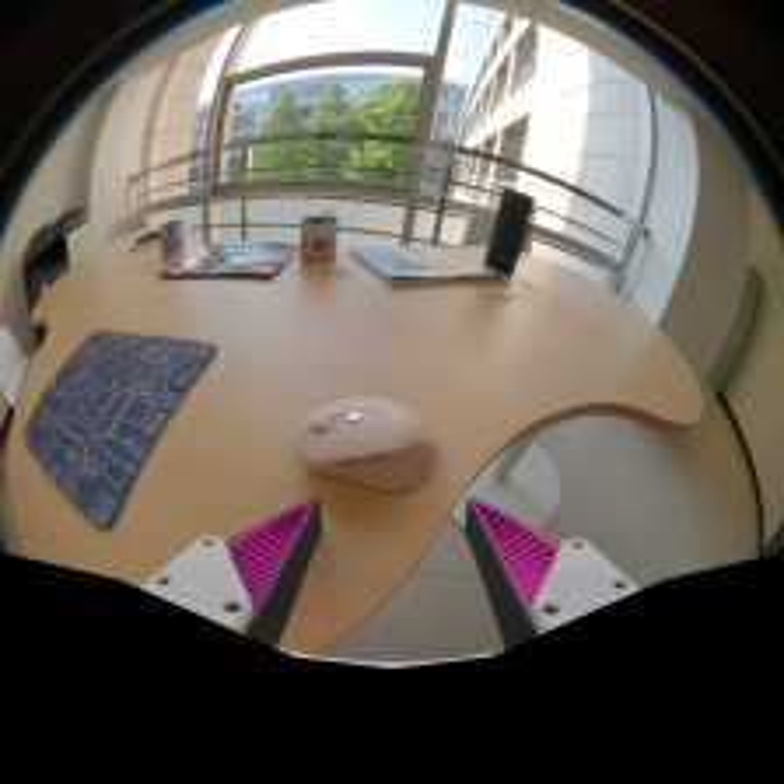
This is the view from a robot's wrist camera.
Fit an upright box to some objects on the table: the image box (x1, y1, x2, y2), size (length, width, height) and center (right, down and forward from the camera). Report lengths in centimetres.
1. beige computer mouse: [301, 396, 441, 490], [10.4, 6.1, 3.8], [-1.7, 3.9, 23.1] cm

